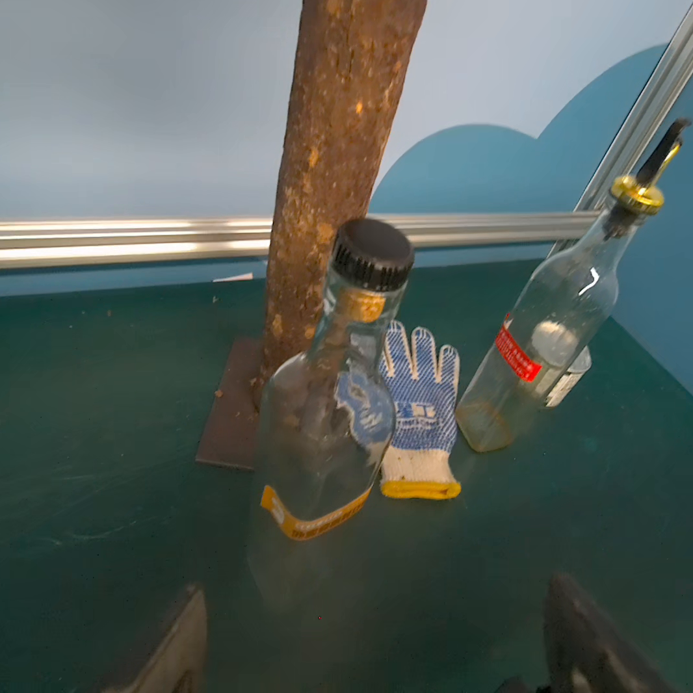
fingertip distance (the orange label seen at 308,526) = 0.133 meters
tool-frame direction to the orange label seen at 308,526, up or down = down
